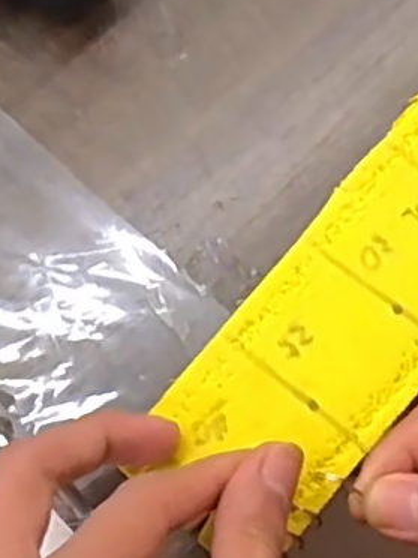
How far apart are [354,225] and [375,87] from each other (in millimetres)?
63

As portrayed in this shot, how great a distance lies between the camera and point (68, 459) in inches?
8.35

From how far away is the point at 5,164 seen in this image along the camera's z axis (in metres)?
0.289

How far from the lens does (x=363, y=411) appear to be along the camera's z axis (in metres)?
0.248

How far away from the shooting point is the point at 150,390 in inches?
10.25

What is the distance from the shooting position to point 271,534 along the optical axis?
20.8cm

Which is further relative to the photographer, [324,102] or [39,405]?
[324,102]

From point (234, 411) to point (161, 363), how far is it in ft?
0.104

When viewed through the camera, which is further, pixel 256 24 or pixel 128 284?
pixel 256 24

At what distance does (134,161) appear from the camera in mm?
291

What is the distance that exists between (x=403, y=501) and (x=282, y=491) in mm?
37

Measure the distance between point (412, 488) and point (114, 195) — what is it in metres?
0.135

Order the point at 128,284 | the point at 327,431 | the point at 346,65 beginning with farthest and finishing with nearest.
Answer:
the point at 346,65 > the point at 128,284 > the point at 327,431

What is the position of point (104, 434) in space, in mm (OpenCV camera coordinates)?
(-28, 42, 221)

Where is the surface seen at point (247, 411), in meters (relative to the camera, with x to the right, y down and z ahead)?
(0.012, 0.040, 0.247)

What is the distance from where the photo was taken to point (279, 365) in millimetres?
252

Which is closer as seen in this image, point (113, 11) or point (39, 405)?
point (39, 405)

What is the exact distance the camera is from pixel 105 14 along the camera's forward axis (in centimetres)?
31.0

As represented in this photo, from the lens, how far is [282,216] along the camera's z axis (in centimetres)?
28.3

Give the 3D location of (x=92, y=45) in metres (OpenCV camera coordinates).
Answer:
(-0.043, -0.085, 0.306)

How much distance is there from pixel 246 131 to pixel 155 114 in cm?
3.3

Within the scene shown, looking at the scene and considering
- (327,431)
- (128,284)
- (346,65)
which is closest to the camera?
(327,431)

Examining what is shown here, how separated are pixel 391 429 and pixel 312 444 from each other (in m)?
0.024
